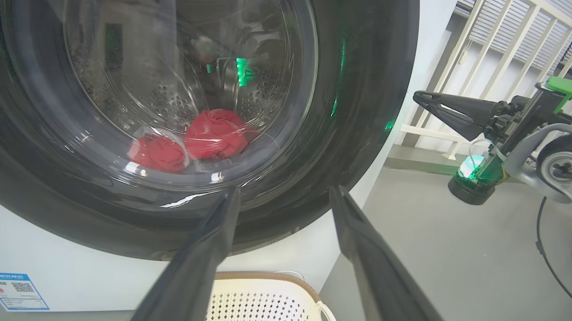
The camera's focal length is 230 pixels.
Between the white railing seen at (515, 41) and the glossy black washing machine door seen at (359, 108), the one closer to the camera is the glossy black washing machine door.
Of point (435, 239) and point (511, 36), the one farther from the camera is point (511, 36).
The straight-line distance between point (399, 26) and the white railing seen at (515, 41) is 1453mm.
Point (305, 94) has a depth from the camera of 281mm.
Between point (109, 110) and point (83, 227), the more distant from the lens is point (109, 110).
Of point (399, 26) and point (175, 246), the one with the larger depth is point (175, 246).
